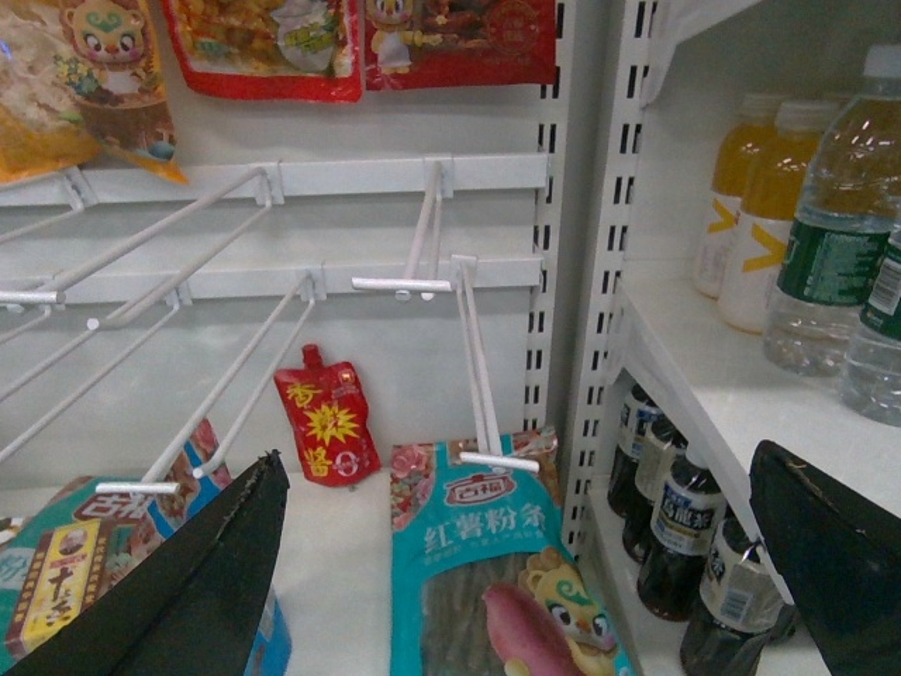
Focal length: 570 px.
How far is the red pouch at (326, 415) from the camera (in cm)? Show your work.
Real size ≈ 9.0 cm
Endpoints: (292, 426), (367, 402)
Size in pixels = sqrt((367 - 292)^2 + (426 - 402)^2) = 79 px
Depth = focal length * real size / size in pixels = 570 * 9.0 / 79 = 64.9 cm
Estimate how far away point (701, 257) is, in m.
0.55
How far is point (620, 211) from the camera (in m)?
0.57
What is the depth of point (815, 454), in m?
0.35
